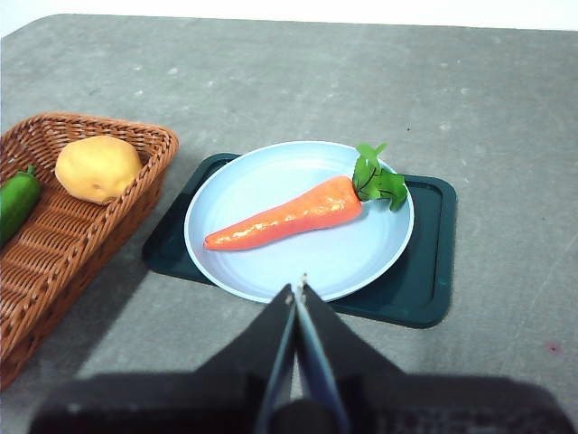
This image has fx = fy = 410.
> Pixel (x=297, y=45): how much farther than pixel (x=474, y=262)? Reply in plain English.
Behind pixel (x=474, y=262), at a greater camera distance, sits pixel (x=297, y=45), by 322 millimeters.
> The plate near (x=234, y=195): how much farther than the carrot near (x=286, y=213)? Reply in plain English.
Behind the carrot near (x=286, y=213), at a greater camera distance, sits the plate near (x=234, y=195), by 53 millimeters.
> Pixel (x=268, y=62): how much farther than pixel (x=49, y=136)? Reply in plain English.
Behind pixel (x=49, y=136), at a greater camera distance, sits pixel (x=268, y=62), by 180 millimeters.
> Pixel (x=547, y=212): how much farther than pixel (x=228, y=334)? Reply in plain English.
Behind pixel (x=228, y=334), at a greater camera distance, sits pixel (x=547, y=212), by 57 millimeters.
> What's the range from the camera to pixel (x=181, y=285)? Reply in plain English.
In this image, the depth of pixel (x=181, y=285) is roughly 352 millimeters.
